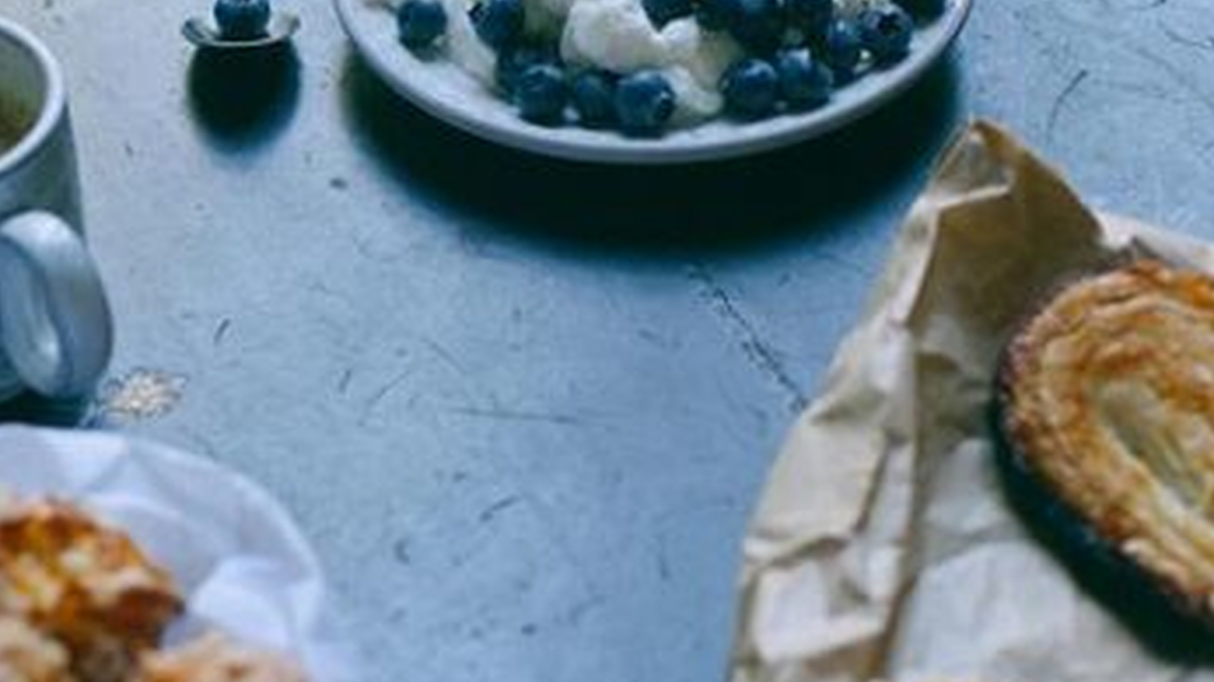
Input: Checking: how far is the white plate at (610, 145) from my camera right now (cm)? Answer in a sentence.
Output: In camera coordinates, the white plate at (610, 145) has a depth of 141.7 centimetres.
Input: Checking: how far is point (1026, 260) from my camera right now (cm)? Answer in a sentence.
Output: In camera coordinates, point (1026, 260) has a depth of 133.1 centimetres.
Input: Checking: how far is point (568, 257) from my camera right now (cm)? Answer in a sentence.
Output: In camera coordinates, point (568, 257) has a depth of 141.4 centimetres.
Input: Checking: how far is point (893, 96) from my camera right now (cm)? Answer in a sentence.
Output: In camera coordinates, point (893, 96) has a depth of 143.5 centimetres.
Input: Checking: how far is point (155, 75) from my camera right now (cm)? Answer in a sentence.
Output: In camera coordinates, point (155, 75) has a depth of 149.8 centimetres.
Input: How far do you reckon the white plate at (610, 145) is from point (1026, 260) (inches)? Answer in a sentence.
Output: The distance separating the white plate at (610, 145) and point (1026, 260) is roughly 5.6 inches.
